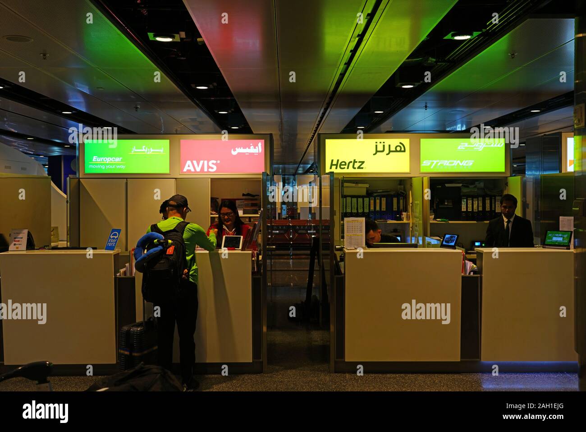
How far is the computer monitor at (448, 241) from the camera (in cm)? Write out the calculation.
Opposite edges: (441, 241), (457, 241)
True span ≈ 18.9 cm
Span in the image = 457 − 441 = 16 px
Focal length ≈ 440 px
Depth = focal length × true span / span in the image = 440 × 18.9 / 16 = 519.8 cm
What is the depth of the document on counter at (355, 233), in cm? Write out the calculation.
Opposite edges: (354, 217), (354, 248)
True span ≈ 29.8 cm
Span in the image = 248 − 217 = 31 px
Depth = focal length × true span / span in the image = 440 × 29.8 / 31 = 423.0 cm
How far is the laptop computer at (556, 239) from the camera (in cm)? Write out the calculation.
Opposite edges: (544, 237), (571, 240)
True span ≈ 25.9 cm
Span in the image = √((571 − 544)² + (240 − 237)²) = 27 px
Depth = focal length × true span / span in the image = 440 × 25.9 / 27 = 422.1 cm
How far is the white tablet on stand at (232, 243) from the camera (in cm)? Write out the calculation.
Opposite edges: (221, 242), (242, 242)
True span ≈ 19.3 cm
Span in the image = 242 − 221 = 21 px
Depth = focal length × true span / span in the image = 440 × 19.3 / 21 = 404.4 cm
